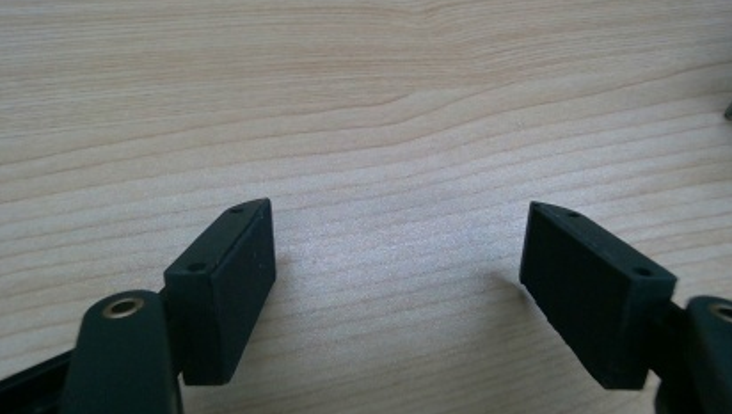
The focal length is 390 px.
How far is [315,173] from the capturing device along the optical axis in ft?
0.41

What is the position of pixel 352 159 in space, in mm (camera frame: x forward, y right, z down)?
(128, -4, -16)

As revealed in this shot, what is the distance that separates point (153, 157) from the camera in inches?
4.92

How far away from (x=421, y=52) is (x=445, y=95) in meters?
0.02

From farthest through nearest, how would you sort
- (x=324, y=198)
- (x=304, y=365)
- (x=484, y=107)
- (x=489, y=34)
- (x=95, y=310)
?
(x=489, y=34)
(x=484, y=107)
(x=324, y=198)
(x=304, y=365)
(x=95, y=310)

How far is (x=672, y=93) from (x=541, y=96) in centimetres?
5.4

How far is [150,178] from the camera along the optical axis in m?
0.12

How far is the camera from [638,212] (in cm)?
12.3

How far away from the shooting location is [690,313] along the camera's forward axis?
0.194 ft

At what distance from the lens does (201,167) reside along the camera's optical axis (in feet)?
0.41

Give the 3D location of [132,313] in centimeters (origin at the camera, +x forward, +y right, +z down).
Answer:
(6.0, -3.7, 1.7)

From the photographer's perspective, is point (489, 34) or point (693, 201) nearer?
point (693, 201)

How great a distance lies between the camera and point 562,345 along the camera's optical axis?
10.2cm

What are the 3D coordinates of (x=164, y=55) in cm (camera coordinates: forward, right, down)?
(14.7, -7.8, -5.8)

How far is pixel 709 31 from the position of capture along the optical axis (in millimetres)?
171

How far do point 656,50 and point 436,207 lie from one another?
129 mm

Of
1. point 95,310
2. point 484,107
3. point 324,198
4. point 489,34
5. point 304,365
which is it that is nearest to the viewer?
point 95,310

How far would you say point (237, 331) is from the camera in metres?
0.07

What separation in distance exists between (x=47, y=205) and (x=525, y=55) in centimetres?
17.8

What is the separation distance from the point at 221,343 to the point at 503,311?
7.5 centimetres

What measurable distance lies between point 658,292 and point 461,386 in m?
0.05

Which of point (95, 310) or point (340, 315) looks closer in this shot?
point (95, 310)
